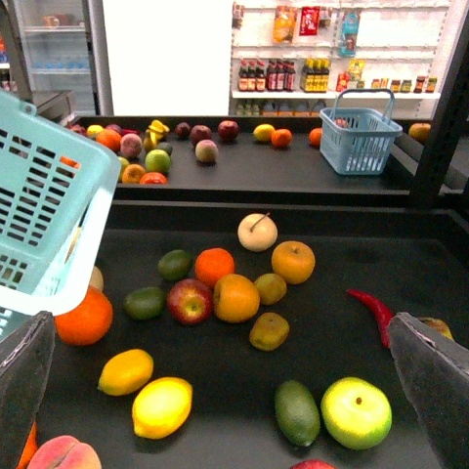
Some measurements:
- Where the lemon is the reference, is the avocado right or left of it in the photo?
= right
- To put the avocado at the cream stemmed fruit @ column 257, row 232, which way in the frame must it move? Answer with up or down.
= up
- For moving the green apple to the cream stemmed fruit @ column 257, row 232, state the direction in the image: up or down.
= up
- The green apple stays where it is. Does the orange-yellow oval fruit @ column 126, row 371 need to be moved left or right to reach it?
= right
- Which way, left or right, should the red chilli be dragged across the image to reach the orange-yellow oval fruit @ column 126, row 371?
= left
